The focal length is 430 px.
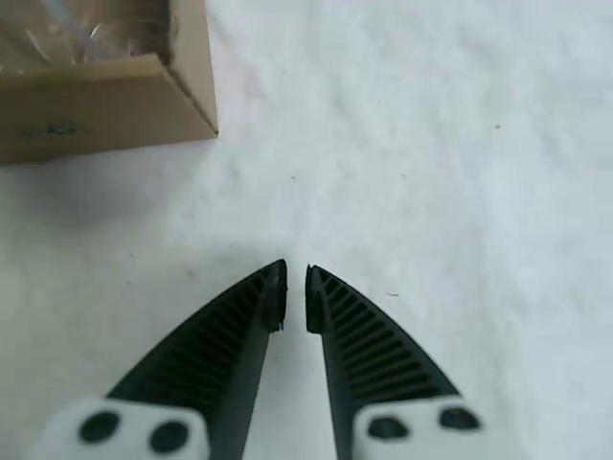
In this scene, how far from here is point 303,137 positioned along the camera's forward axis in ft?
0.580

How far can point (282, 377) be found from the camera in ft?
0.533

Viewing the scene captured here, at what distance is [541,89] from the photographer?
18.0 cm

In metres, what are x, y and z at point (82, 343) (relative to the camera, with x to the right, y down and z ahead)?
(-0.089, 0.043, 0.165)

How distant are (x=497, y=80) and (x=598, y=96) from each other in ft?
0.135

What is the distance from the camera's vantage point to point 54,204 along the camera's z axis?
0.172 meters

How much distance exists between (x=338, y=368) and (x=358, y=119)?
0.112 m

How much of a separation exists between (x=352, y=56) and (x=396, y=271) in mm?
91

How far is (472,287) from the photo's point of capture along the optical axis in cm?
17.0

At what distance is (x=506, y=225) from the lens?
0.569 ft

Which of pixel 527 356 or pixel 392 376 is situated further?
pixel 527 356

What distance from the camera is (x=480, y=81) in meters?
0.180

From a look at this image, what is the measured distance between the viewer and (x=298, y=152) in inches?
6.93

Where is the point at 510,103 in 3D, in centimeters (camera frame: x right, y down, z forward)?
(8.1, -5.2, 17.9)

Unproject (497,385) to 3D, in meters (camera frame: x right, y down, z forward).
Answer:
(0.070, 0.059, 0.166)

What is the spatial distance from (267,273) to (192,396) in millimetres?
52

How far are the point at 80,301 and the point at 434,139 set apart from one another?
0.154 meters

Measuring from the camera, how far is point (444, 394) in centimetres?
8.7

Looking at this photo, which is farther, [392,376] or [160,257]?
[160,257]

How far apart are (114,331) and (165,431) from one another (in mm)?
106

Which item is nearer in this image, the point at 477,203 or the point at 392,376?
the point at 392,376
